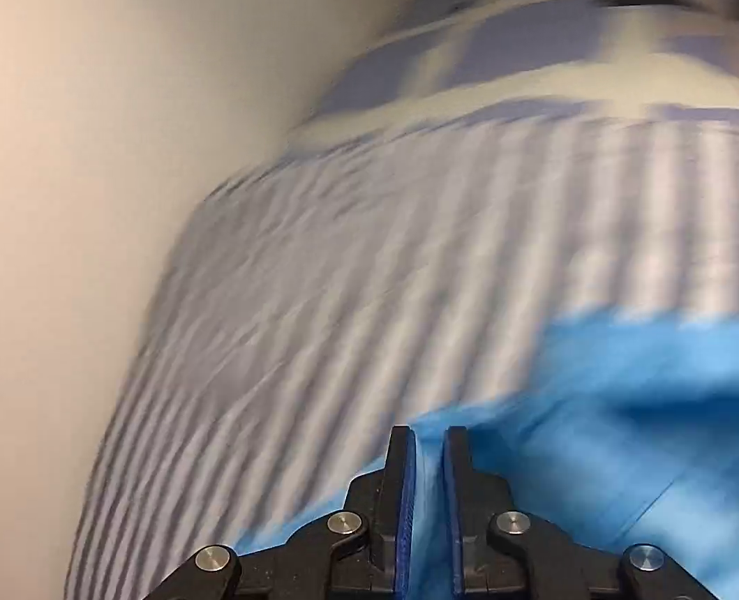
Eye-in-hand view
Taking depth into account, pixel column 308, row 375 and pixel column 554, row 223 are 122 millimetres apart.
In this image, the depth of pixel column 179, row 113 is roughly 327 millimetres.
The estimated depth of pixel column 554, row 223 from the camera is 149 millimetres.
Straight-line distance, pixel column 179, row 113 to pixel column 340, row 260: 241 millimetres.
